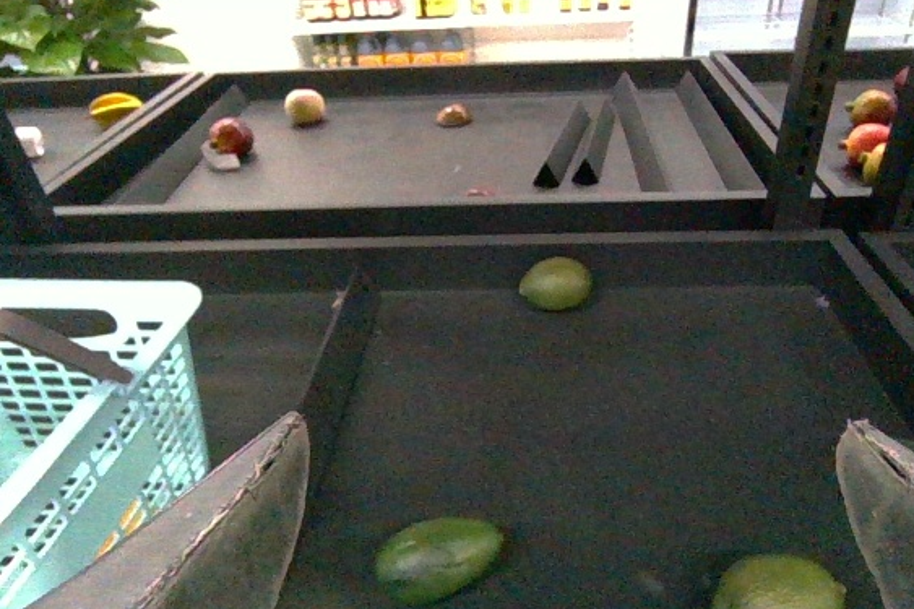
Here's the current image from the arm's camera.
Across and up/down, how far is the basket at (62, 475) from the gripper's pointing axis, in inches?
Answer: 10.9 inches left, 8.2 inches down.
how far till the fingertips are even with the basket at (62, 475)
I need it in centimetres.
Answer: 19.5 centimetres.
